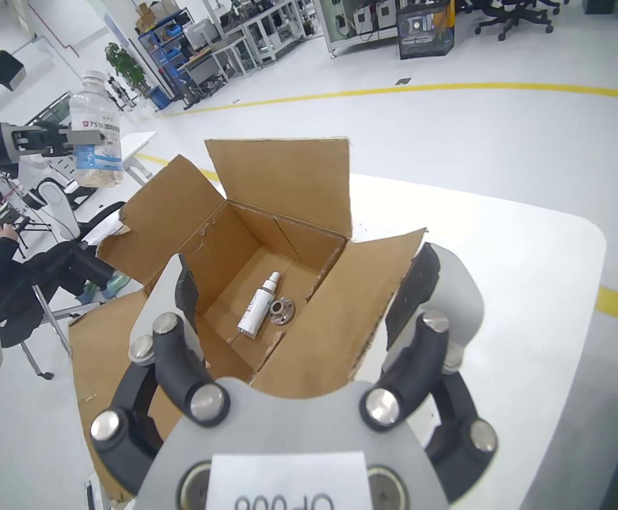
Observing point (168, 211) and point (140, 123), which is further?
point (140, 123)

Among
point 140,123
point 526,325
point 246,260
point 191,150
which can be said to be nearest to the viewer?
point 526,325

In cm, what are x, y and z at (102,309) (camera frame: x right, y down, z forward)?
(-31.4, 9.9, 36.0)

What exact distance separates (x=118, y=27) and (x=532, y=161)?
6718mm

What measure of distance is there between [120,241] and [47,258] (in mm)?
1627

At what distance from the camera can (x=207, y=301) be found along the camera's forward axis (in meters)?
0.525

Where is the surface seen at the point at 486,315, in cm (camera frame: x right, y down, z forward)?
(27.3, 9.8, 31.9)

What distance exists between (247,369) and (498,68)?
2.634 metres

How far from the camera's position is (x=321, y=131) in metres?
2.065

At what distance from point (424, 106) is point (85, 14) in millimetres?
7187

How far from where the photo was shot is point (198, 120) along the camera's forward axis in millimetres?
3751

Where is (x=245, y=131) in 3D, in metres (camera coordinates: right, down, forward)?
(-0.634, -1.394, 2.738)

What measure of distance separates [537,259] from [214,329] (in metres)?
0.595

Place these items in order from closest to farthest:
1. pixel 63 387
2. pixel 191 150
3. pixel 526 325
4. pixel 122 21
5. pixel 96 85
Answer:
pixel 526 325 → pixel 96 85 → pixel 63 387 → pixel 191 150 → pixel 122 21

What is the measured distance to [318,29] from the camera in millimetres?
4320

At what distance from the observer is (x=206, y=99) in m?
4.391

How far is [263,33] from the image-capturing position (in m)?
3.775

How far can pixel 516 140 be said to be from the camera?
3.933 ft

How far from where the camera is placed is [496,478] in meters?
0.223

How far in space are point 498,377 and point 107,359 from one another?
49.1 cm

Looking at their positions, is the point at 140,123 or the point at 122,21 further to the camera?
the point at 140,123

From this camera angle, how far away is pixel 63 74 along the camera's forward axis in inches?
182.47
